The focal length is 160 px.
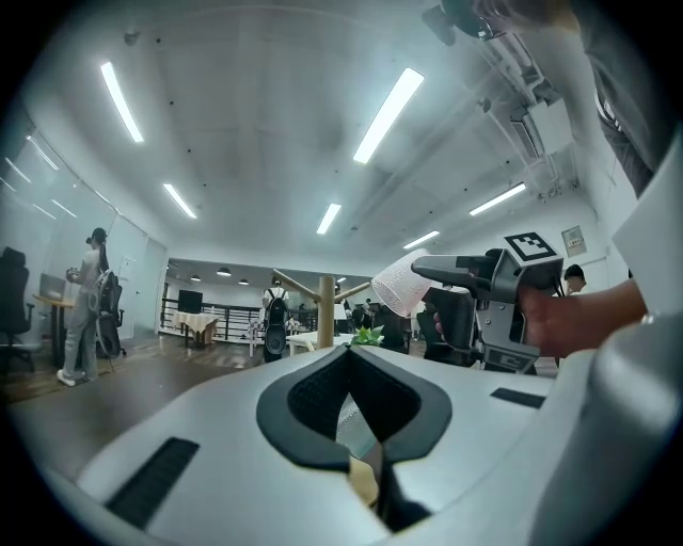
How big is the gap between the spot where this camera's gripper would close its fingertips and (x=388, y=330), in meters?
2.639

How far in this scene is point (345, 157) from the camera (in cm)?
258.3

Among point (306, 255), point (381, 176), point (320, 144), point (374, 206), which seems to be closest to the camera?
point (320, 144)

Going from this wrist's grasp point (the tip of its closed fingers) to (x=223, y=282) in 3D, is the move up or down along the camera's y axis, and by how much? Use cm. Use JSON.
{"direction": "down", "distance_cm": 37.3}

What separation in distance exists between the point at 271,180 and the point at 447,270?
12.714 feet

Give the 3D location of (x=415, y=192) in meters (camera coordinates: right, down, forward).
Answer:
(1.590, -1.682, 3.171)

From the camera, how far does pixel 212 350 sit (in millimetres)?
2584

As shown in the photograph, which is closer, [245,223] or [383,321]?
[383,321]

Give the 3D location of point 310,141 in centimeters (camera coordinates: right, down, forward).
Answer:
(-55.8, -215.7, 227.1)

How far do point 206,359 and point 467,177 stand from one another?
19.410ft

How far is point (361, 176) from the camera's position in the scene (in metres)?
2.990

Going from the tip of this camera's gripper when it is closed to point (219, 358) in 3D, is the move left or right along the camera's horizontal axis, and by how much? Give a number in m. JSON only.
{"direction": "left", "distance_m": 2.199}

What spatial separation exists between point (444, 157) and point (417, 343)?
460.1 centimetres

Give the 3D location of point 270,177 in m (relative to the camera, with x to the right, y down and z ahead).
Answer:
(-1.551, -1.959, 3.009)

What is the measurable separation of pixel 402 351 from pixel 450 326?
2319mm

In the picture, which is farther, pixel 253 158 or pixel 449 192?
pixel 449 192

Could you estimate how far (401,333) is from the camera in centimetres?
242.0

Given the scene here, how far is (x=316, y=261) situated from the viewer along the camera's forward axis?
484.5cm

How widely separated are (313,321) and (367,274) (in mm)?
2438

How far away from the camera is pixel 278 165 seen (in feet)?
8.967

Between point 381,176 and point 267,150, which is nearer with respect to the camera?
point 267,150

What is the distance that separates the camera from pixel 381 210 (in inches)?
152.68

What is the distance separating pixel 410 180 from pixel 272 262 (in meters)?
4.005

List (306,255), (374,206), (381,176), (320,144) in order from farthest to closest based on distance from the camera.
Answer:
(306,255) > (374,206) > (381,176) > (320,144)

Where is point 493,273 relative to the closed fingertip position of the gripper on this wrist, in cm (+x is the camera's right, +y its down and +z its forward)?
(16.7, -4.8, 3.8)

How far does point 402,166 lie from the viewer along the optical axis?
2546 millimetres

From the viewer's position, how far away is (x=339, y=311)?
1776 mm
